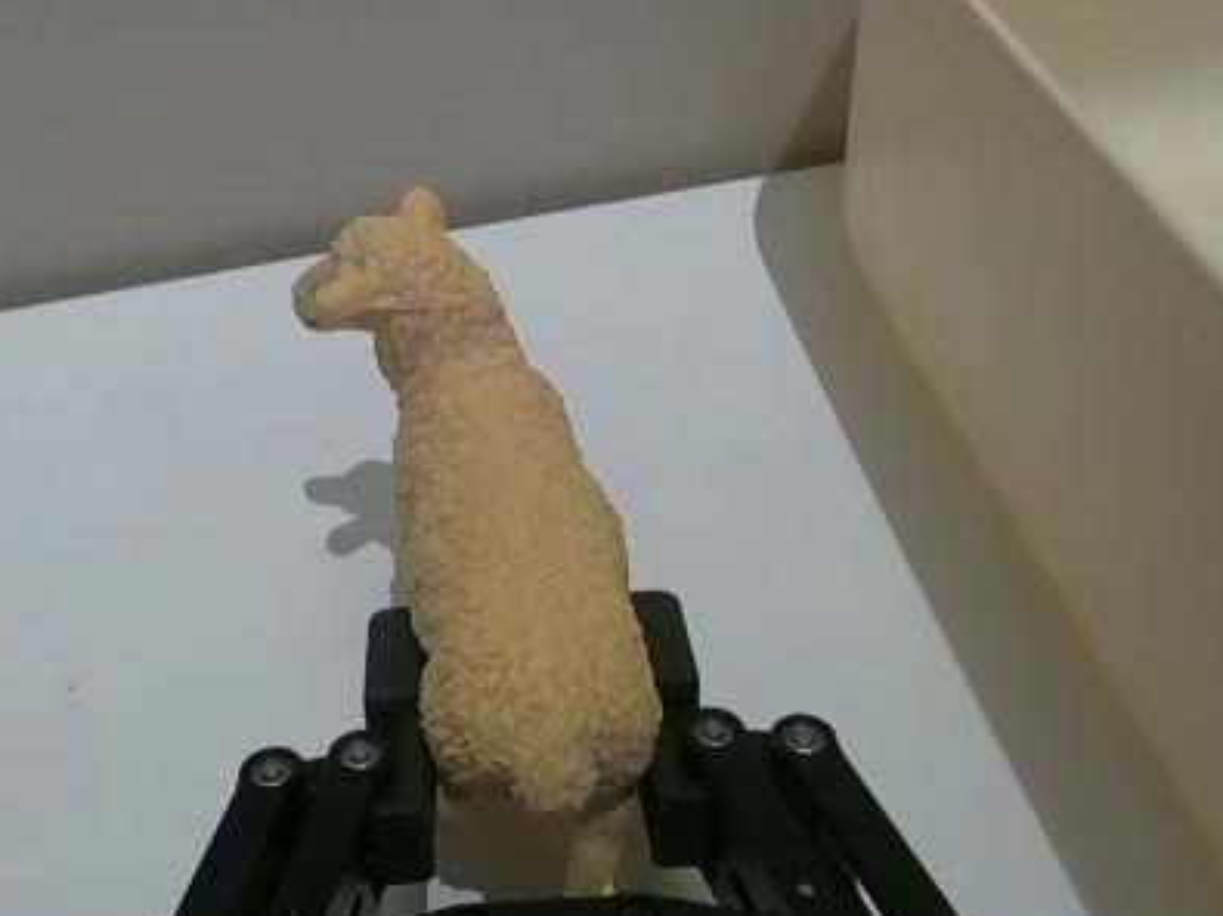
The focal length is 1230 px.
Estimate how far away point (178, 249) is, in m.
0.254
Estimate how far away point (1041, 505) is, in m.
0.175
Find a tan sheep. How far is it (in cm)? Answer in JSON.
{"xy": [515, 567], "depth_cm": 15.7}
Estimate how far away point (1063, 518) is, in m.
0.169
